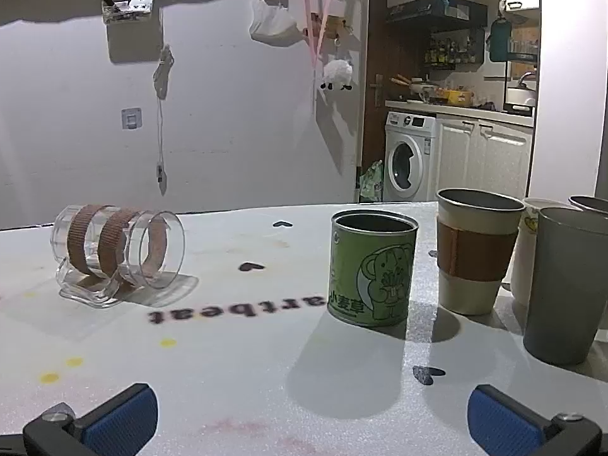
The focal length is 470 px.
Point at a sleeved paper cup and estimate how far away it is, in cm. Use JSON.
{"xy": [478, 251], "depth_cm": 38.1}
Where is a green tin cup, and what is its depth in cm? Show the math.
Location: (372, 276)
Edge pixels: (329, 264), (411, 273)
Size in the image = √((411 − 329)² + (273 − 264)²) = 82 px
Actual size ≈ 6.9 cm
Depth = focal length × actual size ÷ size in the image = 470 × 6.9 ÷ 82 = 39.5 cm
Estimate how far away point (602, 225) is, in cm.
32.4
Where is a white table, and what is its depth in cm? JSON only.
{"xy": [219, 386], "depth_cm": 30.1}
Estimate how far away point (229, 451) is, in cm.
24.4
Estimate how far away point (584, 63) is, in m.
1.564
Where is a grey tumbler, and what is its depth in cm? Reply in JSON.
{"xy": [569, 286], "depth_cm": 30.6}
